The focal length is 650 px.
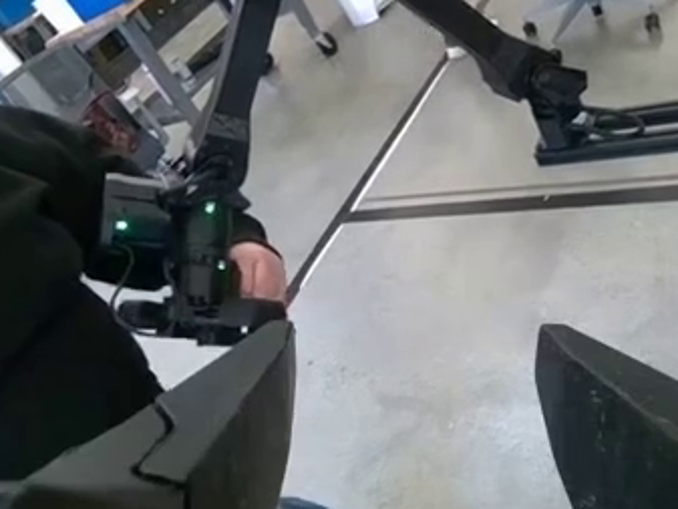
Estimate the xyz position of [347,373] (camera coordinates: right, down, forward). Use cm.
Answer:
(2.7, 36.0, 200.3)

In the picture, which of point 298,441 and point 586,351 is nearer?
point 586,351

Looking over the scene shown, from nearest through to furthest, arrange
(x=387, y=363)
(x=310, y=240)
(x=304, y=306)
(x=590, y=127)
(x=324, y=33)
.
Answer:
1. (x=590, y=127)
2. (x=387, y=363)
3. (x=304, y=306)
4. (x=310, y=240)
5. (x=324, y=33)

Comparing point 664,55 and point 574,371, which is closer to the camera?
point 574,371

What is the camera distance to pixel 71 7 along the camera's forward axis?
127.44 inches

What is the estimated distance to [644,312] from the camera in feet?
5.270

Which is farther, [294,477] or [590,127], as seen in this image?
[294,477]

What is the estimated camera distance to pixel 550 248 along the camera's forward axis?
76.85 inches

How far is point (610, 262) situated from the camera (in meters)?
1.788

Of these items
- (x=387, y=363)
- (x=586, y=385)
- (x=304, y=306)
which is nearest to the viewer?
(x=586, y=385)

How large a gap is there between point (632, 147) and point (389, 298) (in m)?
1.461

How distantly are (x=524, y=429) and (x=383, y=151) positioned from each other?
1.681m

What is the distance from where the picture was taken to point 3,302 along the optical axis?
0.465 m

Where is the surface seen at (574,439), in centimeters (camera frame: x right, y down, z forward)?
(3.3, 2.6, 9.1)

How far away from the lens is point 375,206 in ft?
8.669

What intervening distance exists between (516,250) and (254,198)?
1603mm

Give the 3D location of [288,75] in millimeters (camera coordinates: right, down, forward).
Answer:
(-339, -1227, 4468)

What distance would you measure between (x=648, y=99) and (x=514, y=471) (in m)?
1.463

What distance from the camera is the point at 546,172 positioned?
2232 millimetres

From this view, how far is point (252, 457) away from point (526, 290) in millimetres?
1876

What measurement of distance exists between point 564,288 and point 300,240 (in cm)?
123.0

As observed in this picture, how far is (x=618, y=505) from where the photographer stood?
8.0 cm

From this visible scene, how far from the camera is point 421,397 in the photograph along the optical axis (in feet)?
5.851
